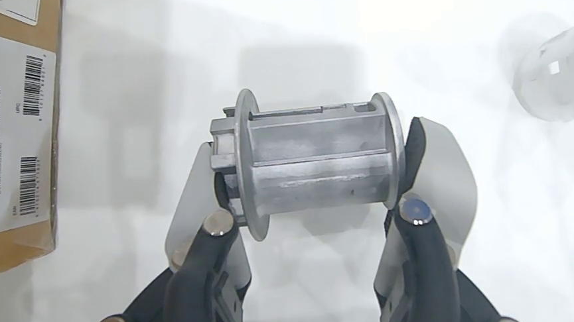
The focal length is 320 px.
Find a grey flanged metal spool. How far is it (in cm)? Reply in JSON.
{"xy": [289, 160], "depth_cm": 9.9}
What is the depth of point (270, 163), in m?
0.10
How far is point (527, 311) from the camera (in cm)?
16.0
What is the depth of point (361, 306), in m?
0.17
